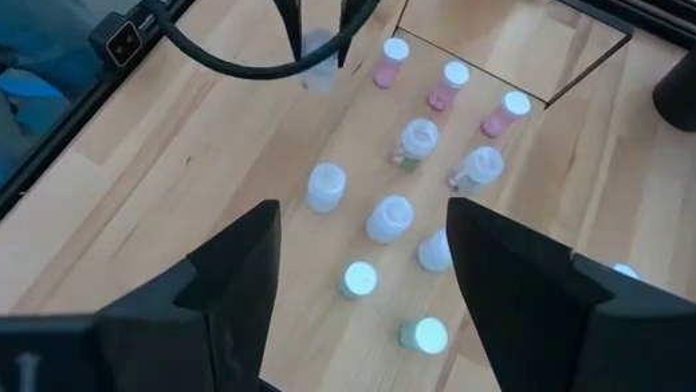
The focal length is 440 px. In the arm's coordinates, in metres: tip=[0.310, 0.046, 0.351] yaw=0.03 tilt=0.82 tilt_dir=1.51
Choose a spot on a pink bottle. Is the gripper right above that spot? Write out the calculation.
Pink bottle: at (456, 71)
Spot straight below the gripper: (303, 327)
Error right in the picture ≈ 0.146 m
Error up in the picture ≈ 0.237 m
Picture right, in the arm's axes = (cos(yaw), sin(yaw)) = (cos(0.03), sin(0.03)) = (1.000, 0.030)
Picture up, in the arm's axes = (-sin(yaw), cos(yaw)) = (-0.030, 1.000)
Move = error right × picture right + error up × picture up = 0.146 × (1.000, 0.030) + 0.237 × (-0.030, 1.000) = (0.139, 0.241) m
Target = tip + move = (0.310, 0.046) + (0.139, 0.241) = (0.449, 0.287) m
Length of the move = √(0.139² + 0.241²) = 0.278 m
Lined up (within 0.02 m)? 0.278 ≥ 0.02, so no
